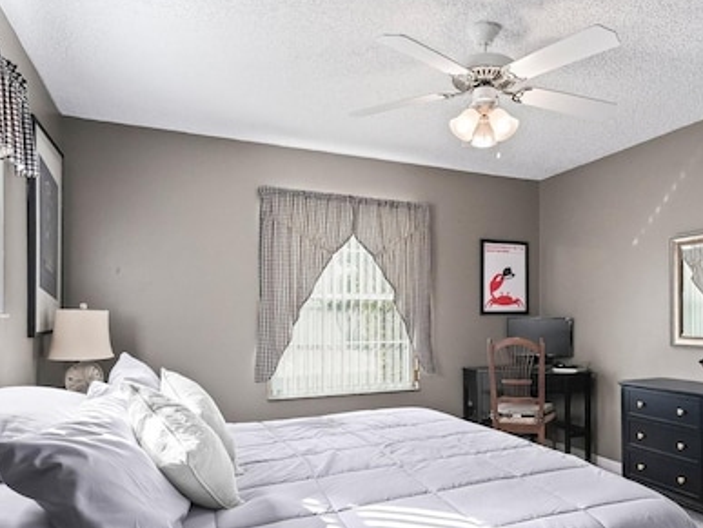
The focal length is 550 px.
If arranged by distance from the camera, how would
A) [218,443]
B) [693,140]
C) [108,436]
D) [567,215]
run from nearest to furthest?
[108,436]
[218,443]
[693,140]
[567,215]

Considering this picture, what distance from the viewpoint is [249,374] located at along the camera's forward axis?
4298mm

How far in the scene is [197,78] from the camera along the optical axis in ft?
11.0

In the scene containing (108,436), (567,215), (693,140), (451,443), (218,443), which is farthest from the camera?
(567,215)

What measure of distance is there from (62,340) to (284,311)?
1528 millimetres

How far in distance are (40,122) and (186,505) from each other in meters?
2.50

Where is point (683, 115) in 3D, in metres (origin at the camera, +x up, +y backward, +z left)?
(0.99, -3.55, -2.23)

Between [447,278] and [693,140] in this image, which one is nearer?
[693,140]

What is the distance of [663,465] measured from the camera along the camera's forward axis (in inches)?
127

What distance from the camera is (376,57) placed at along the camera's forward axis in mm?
2961

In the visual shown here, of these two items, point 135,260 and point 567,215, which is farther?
point 567,215

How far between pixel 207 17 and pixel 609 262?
3398 mm

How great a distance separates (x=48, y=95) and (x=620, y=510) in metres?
3.76

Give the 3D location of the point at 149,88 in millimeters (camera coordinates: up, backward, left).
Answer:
(995, -3533, 1133)

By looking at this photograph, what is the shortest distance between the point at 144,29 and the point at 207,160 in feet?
5.03

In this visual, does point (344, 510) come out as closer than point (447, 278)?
Yes

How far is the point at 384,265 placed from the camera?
4718mm

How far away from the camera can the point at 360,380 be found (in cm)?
462

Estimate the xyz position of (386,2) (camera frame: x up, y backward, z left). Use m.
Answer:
(1.09, -2.47, -0.16)

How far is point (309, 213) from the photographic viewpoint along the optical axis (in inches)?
179

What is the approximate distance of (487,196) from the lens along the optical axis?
5111mm

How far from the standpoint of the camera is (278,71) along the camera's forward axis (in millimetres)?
3204

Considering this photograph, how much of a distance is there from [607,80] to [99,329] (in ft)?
10.7
